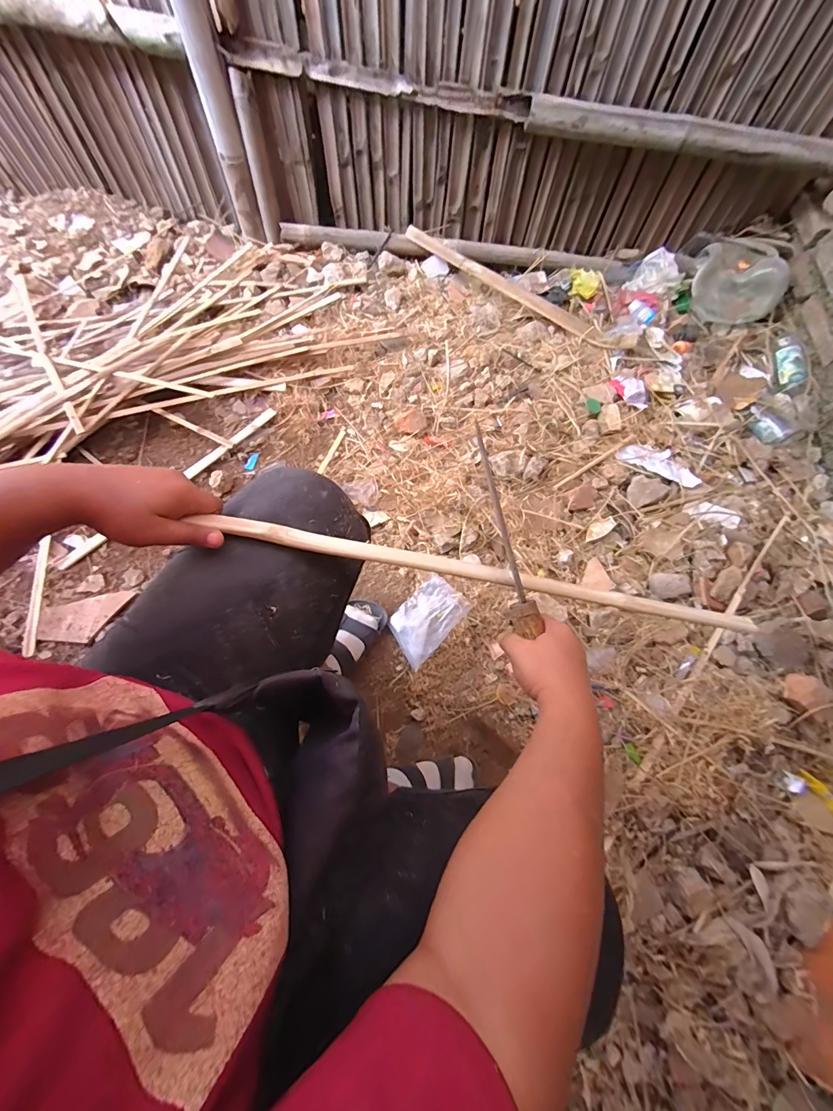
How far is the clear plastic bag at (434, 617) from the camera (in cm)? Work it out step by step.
Endpoints: (460, 593), (404, 655)
Physical span ≈ 16.7 cm
Span in pixels = √((460 - 404)² + (655 - 593)²) = 84 px
Focal length ≈ 400 px
Depth = focal length × physical span / span in pixels = 400 × 16.7 / 84 = 79.5 cm
